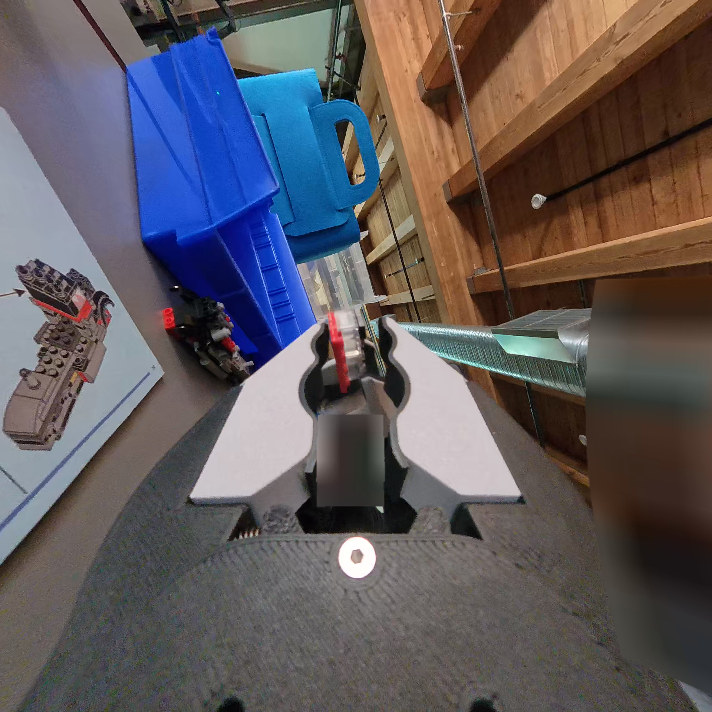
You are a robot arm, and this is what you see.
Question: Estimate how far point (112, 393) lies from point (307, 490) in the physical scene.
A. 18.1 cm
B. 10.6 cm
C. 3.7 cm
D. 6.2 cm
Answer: B.

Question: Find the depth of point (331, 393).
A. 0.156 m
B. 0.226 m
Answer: B.

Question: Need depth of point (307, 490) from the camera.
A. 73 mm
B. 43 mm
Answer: A.

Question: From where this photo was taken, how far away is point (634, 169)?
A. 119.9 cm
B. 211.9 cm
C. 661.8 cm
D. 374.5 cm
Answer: B.

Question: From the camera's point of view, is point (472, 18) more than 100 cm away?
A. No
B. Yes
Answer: B.

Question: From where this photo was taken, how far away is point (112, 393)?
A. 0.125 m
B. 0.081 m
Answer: A.

